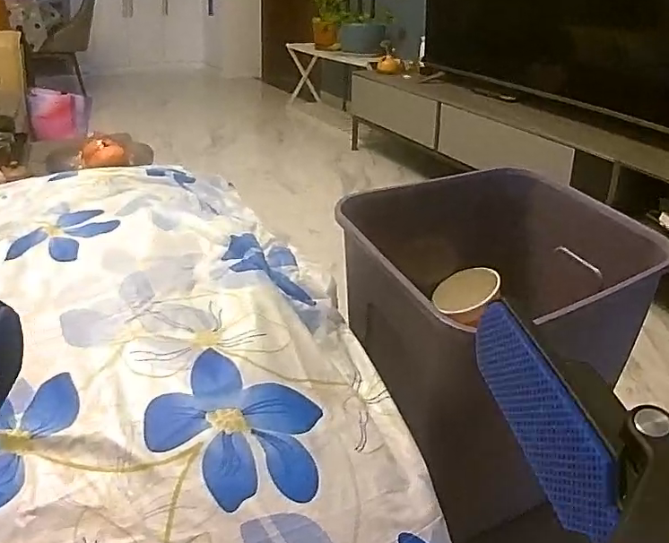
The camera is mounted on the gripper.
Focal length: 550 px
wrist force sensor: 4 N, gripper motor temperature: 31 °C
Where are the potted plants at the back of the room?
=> on a small white table
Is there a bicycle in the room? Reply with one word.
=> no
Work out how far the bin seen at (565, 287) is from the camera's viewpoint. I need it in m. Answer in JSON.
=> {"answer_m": 0.53}
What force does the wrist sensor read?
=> 4 N
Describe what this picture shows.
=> A living room with a blue-and-white floral cloth in front, a large grey bin holding a cup beside it, and a TV on a long cabinet behind.
